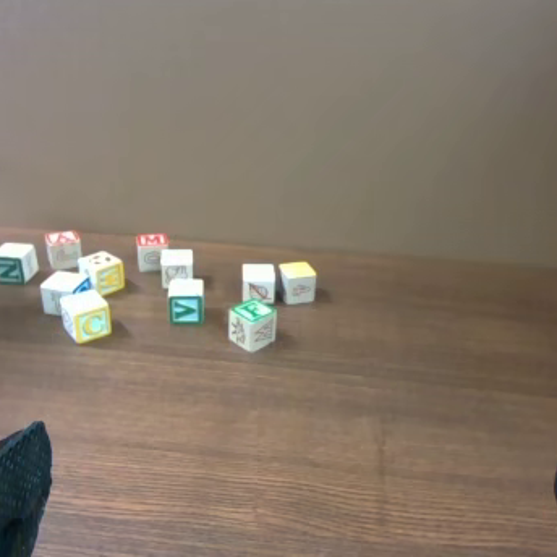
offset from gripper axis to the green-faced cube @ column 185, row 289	Left: 10.8 cm, down: 14.4 cm
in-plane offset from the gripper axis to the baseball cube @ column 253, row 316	Left: 4.4 cm, down: 14.7 cm
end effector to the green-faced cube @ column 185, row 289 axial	34.6 cm
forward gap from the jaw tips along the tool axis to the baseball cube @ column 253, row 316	30.4 cm
